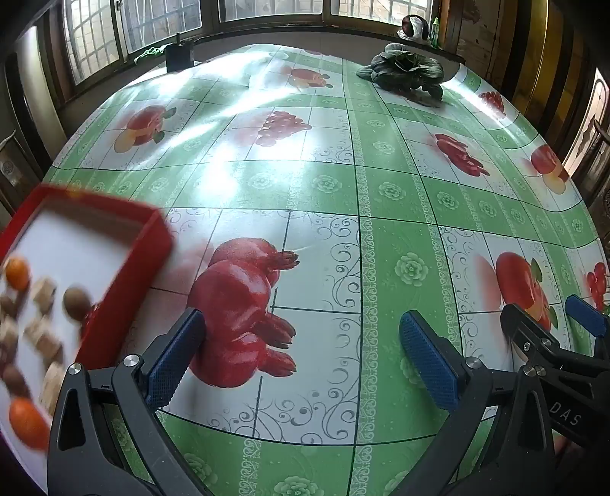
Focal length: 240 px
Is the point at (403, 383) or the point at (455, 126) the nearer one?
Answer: point at (403, 383)
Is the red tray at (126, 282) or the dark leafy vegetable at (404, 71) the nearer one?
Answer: red tray
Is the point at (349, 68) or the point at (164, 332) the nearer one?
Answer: point at (164, 332)
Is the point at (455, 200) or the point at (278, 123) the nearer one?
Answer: point at (455, 200)
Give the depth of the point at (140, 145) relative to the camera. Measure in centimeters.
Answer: 21.9
